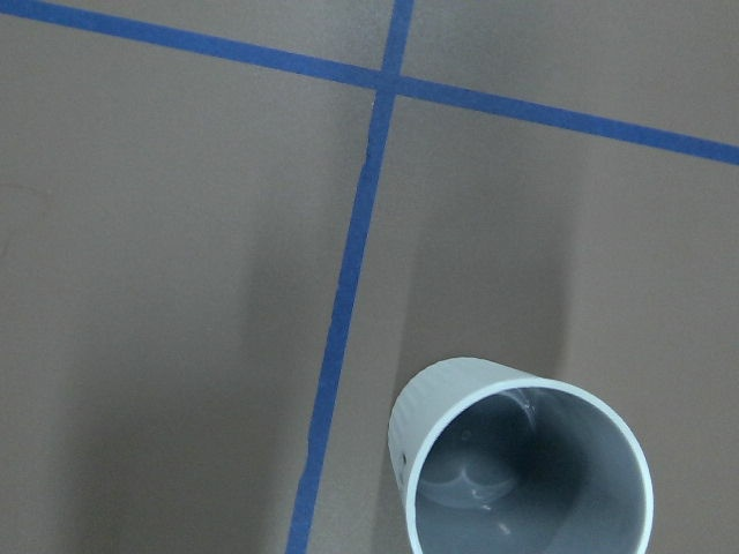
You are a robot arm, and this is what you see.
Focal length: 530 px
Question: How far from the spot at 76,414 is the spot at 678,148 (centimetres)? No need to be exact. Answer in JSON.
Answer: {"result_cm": 33}

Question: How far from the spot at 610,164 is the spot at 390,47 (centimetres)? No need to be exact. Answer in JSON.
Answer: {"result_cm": 13}

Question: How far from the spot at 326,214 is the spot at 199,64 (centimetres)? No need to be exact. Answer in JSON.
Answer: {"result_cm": 10}

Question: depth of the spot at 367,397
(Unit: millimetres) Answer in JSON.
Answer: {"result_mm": 265}

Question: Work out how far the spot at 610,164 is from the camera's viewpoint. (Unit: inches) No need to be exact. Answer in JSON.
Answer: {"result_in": 11}

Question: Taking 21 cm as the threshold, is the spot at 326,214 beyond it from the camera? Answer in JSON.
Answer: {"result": true}

